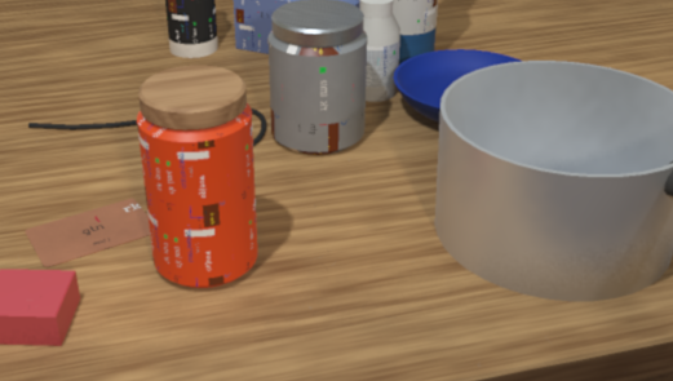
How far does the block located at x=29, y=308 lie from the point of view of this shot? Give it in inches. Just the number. 20.7
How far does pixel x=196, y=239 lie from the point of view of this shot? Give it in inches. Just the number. 21.9
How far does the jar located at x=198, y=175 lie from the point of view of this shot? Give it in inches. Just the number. 20.9
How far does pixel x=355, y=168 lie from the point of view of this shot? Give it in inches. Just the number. 28.4
